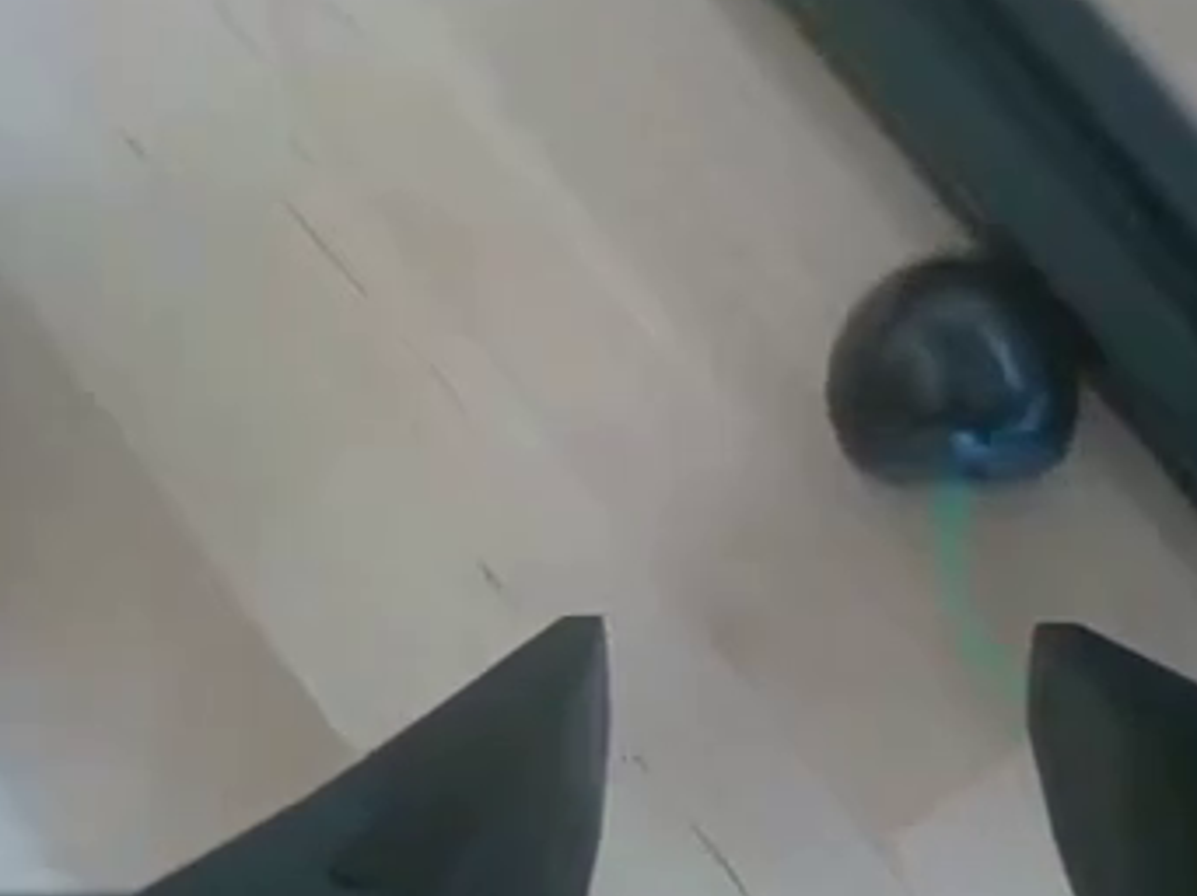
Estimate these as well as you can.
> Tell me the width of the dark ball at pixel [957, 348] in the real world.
~0.024 m.
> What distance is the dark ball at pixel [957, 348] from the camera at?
~0.113 m.
